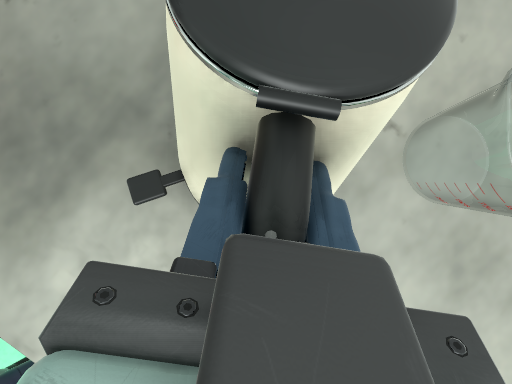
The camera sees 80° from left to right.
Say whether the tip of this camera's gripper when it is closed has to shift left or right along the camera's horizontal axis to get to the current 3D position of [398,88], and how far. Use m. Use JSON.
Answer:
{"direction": "right", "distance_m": 0.045}

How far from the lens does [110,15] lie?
0.323m

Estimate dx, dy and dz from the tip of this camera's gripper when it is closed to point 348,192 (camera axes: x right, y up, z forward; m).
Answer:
(0.094, -0.008, 0.181)

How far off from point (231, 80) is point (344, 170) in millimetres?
100

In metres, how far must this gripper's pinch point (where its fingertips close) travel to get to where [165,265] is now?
0.218

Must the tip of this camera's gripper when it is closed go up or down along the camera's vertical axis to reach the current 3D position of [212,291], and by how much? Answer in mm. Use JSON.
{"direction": "down", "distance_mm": 31}

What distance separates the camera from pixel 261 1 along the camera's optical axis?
105 millimetres

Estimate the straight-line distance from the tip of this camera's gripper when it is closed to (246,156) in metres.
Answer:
0.020

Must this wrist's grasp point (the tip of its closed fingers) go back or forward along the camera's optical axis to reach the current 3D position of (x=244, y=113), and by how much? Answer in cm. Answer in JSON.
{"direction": "back", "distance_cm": 3.5}

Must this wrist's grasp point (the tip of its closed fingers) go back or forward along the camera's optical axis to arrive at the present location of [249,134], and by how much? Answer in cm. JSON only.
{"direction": "back", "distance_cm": 2.4}

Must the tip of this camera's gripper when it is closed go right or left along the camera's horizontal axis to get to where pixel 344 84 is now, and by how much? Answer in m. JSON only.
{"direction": "right", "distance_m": 0.022}

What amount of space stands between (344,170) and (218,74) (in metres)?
0.103

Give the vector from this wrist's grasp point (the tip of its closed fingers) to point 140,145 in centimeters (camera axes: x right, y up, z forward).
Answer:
(-13.1, 4.2, 16.8)

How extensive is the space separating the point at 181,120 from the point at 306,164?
9.6cm

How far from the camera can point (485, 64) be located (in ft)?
1.136

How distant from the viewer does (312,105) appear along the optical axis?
10.1cm

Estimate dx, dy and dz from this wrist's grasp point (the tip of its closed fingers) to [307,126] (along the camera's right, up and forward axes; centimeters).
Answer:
(1.1, 1.7, -4.2)

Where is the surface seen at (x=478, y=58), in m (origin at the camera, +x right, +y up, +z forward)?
(0.251, 0.151, 0.346)

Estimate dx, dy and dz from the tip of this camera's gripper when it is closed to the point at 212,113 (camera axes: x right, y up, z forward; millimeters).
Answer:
(-27, 27, -23)

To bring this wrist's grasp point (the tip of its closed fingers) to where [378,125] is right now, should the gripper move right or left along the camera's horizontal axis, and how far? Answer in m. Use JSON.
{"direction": "right", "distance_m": 0.048}
